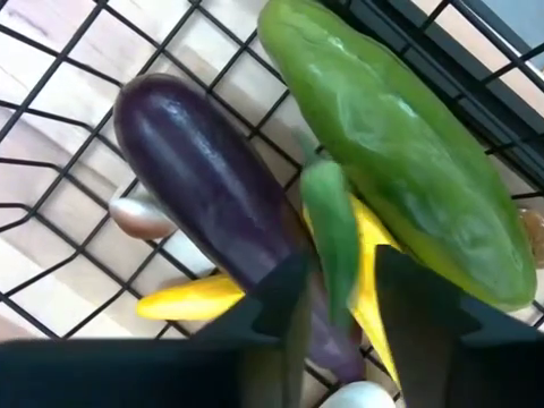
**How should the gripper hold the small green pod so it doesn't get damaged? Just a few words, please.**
Gently, with a light squeeze.

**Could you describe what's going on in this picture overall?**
A dark two-fingered gripper reaches in from the bottom over a black wire rack or basket holding produce. A dark purple eggplant, a big light green vegetable, a small green pod and some yellow items lie there, with a few pale, rounded items around them. A light wood-like surface shows through the wires.

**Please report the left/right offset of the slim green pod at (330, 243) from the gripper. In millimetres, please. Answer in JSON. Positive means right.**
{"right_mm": -6}

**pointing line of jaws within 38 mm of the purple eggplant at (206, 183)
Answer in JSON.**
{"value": false}

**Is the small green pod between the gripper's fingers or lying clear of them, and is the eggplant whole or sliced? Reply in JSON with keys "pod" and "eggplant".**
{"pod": "between the fingers", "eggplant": "whole"}

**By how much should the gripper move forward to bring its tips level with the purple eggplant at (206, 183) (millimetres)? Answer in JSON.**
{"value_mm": 40}

